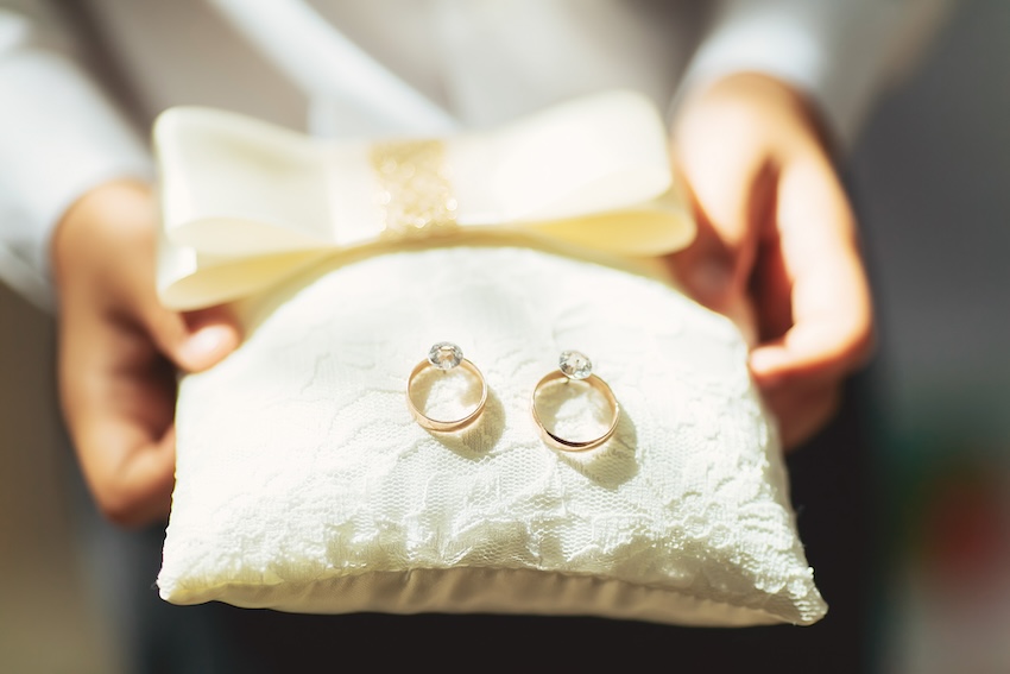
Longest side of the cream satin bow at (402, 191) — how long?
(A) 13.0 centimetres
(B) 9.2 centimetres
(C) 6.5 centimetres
A
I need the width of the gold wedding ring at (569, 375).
2.0 centimetres
